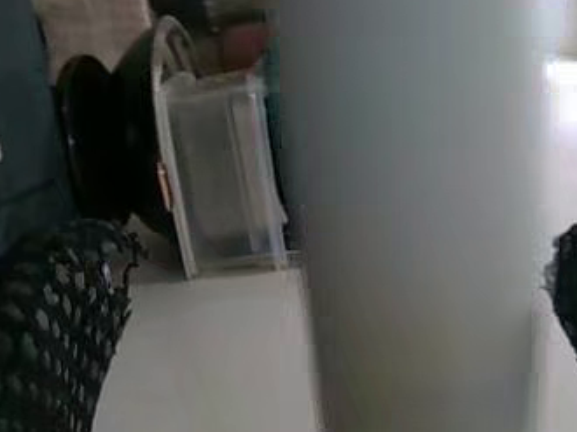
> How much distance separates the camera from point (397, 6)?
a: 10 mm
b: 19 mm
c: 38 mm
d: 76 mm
d
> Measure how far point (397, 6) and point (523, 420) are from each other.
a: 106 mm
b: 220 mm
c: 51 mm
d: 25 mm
c
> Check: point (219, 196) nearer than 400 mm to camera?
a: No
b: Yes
a
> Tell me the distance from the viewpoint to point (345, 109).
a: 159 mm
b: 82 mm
b
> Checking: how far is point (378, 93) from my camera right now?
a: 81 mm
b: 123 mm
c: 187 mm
a
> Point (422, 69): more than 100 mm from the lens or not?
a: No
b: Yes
a
